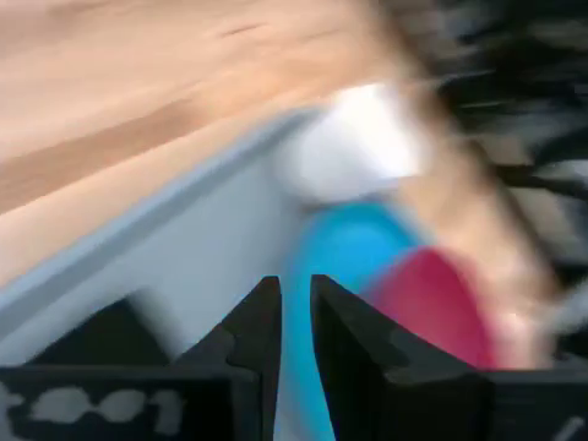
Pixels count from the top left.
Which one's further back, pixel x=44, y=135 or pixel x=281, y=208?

pixel x=281, y=208

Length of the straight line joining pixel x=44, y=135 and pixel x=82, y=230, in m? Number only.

0.073

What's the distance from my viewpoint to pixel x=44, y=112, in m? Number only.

0.267

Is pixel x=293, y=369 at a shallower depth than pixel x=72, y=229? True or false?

false

